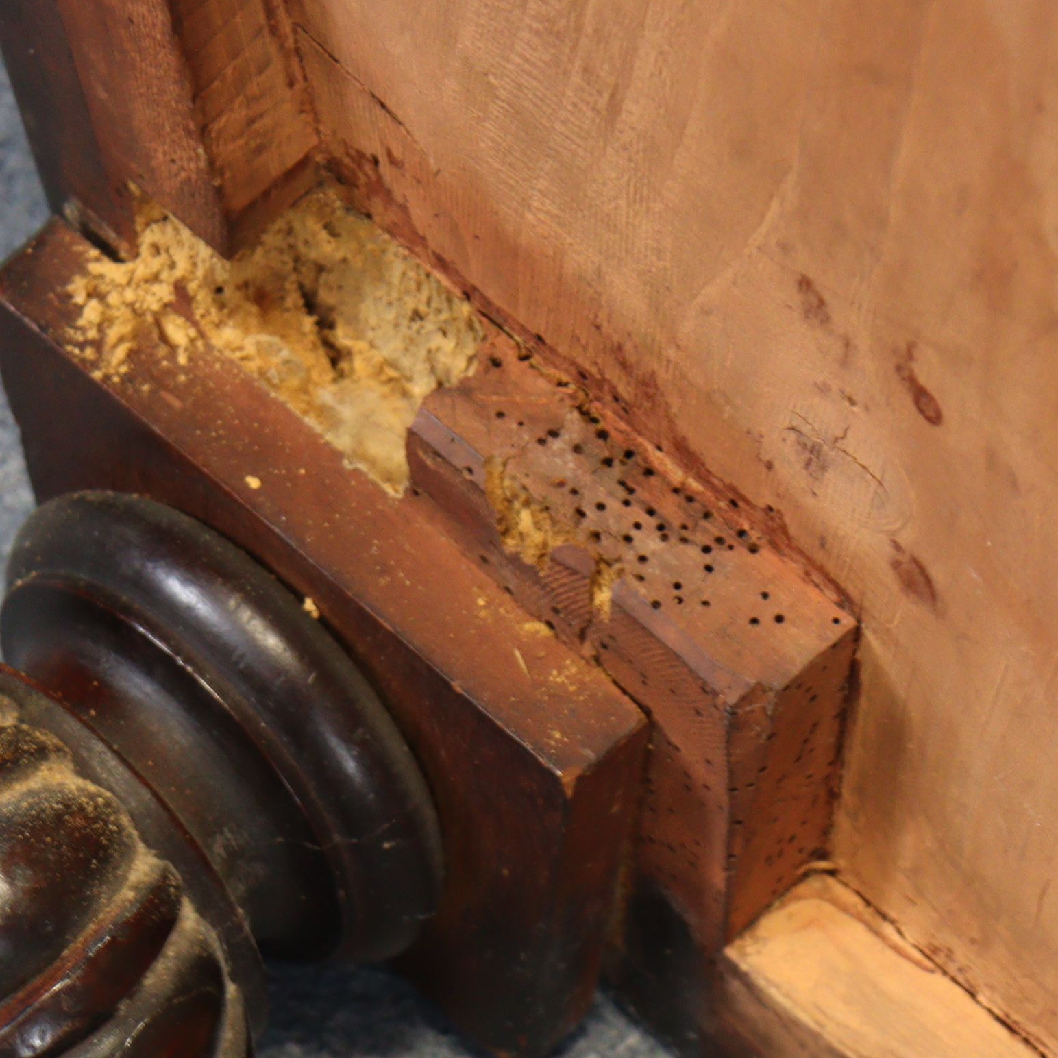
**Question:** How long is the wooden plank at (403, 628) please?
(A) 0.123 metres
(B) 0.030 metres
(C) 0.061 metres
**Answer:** (A) 0.123 metres

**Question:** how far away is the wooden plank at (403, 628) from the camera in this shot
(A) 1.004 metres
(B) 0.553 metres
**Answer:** (B) 0.553 metres

